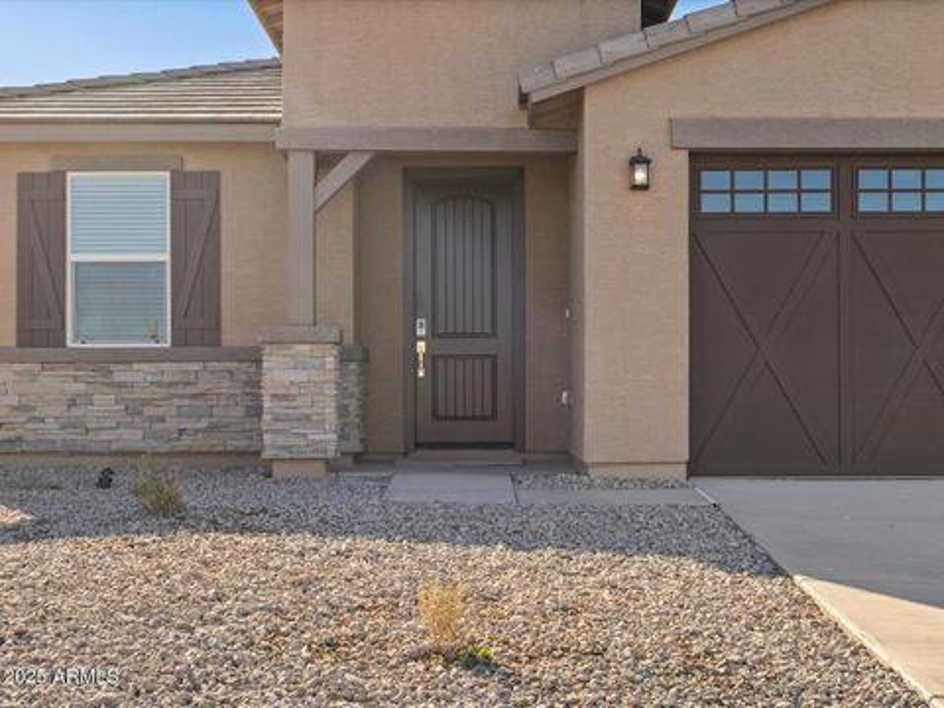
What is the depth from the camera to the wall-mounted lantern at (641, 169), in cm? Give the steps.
Edges: (639, 147), (639, 190)
Actual size across the line of sight ≈ 35.8 cm
Apparent size = 190 − 147 = 43 px
Focal length ≈ 1060 px
Distance from the camera = focal length × actual size / apparent size = 1060 × 35.8 / 43 = 882.5 cm
